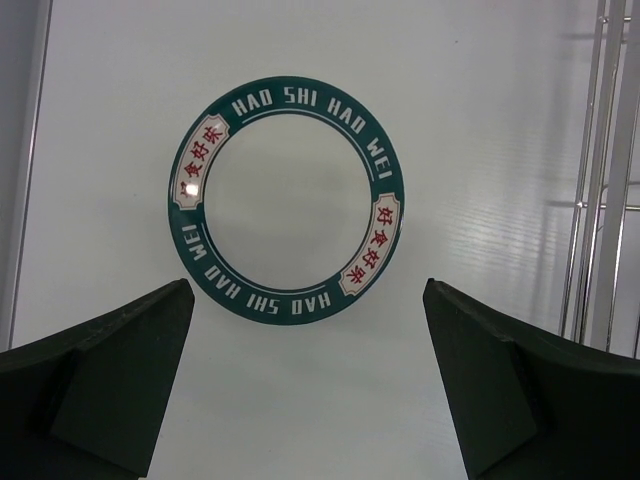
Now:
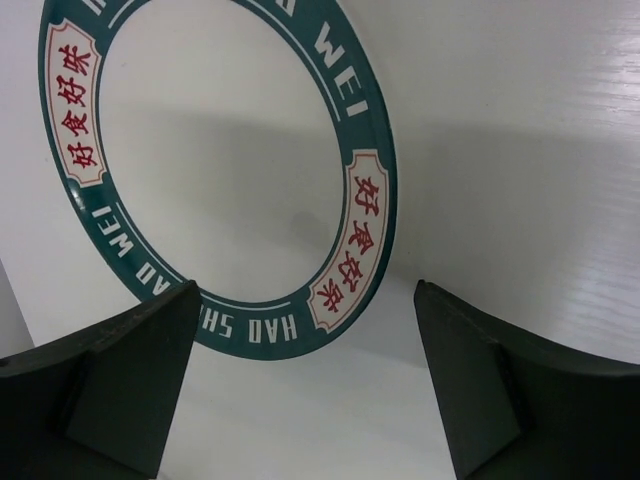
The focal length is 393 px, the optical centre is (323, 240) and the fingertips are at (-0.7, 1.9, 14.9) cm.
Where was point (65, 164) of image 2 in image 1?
[175, 193]
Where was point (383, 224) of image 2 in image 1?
[394, 228]
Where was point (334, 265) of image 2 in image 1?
[359, 257]
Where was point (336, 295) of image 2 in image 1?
[360, 273]
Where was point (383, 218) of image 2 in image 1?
[394, 225]
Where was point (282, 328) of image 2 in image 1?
[318, 302]
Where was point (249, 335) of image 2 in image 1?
[292, 310]
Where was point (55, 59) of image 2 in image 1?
[199, 132]
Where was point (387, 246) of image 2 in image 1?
[396, 239]
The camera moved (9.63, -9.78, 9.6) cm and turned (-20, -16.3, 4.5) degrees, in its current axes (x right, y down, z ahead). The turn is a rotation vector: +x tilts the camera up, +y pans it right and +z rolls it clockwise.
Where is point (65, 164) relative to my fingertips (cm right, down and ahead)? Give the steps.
In image 1: (175, 193)
Lens distortion: small
With the camera's turn undone = (175, 193) rotated by (20, 16.3, -4.5) degrees = (277, 58)
Disparity in x = 277 - 65 = 212 px
Pixels from centre = 277 - 323 = -46 px
Depth = (focal length * move right - pixels from centre * move ahead) / disparity = (393 * 9.63 - (-46) * 9.6) / 212 = (3784.59 - (-441.6)) / 212 = 4226.19 / 212 = 19.9 cm
Right of the camera = (x - centre x) * depth / focal length = (65 - 323) * 19.9 / 393 = -13.1 cm
Down from the camera = (y - centre y) * depth / focal length = (164 - 240) * 19.9 / 393 = -3.8 cm
Offset = (right, down, depth) - fingertips = (-13.1, -3.8, 19.9) - (-0.7, 1.9, 14.9) = (-12.4, -5.7, 5.0) cm
If I closed now, would that point be between the fingertips? no
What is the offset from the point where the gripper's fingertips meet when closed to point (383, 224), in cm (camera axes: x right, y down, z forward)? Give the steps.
In image 1: (394, 228)
Lens distortion: small
With the camera's turn undone = (394, 228) rotated by (20, 16.3, -4.5) degrees = (525, 61)
Disparity in y = 61 - 224 = -163 px
Pixels from centre = 61 - 240 = -179 px
Depth = (focal length * move down - pixels from centre * move ahead) / disparity = (393 * (-9.78) - (-179) * 9.6) / (-163) = (-3843.54 - (-1718.4)) / (-163) = -2125.14 / (-163) = 13.0 cm
Right of the camera = (x - centre x) * depth / focal length = (383 - 323) * 13.0 / 393 = 2.0 cm
Down from the camera = (y - centre y) * depth / focal length = (224 - 240) * 13.0 / 393 = -0.5 cm
Offset = (right, down, depth) - fingertips = (2.0, -0.5, 13.0) - (-0.7, 1.9, 14.9) = (2.7, -2.4, -1.9) cm
If I closed now, would that point be between the fingertips? no
